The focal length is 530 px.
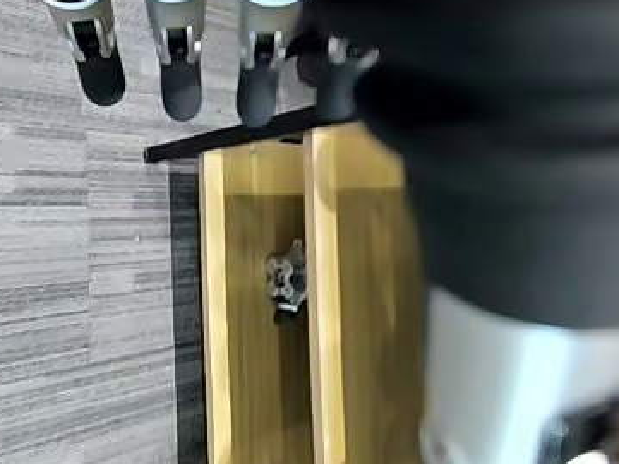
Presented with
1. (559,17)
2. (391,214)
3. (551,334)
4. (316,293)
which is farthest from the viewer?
(391,214)

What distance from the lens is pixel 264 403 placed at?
0.78 m

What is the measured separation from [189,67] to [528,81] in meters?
0.13

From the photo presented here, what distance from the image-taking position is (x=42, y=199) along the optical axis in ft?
2.10

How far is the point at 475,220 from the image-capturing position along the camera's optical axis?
0.253 ft

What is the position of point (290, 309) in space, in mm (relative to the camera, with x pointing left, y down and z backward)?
(28, 112, -782)

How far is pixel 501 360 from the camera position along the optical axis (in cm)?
9.5

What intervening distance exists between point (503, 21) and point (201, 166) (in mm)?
671

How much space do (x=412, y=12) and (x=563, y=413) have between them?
0.243 feet

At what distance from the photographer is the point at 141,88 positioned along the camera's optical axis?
739 millimetres

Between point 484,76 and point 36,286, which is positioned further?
point 36,286

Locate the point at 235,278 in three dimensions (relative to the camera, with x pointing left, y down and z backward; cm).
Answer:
(10.3, 6.5, -74.1)

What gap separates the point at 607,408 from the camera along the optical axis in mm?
102

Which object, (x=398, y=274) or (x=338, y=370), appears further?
(x=398, y=274)

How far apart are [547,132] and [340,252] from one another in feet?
1.82

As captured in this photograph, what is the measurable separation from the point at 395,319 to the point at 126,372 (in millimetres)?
371

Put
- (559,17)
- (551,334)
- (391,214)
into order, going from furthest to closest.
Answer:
1. (391,214)
2. (551,334)
3. (559,17)

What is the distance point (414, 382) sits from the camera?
0.73 meters

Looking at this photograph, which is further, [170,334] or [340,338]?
[170,334]

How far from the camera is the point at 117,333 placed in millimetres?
722

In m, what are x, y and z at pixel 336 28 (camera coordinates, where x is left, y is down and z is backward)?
(-0.004, -0.029, -0.076)

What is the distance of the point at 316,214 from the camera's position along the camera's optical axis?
586 millimetres
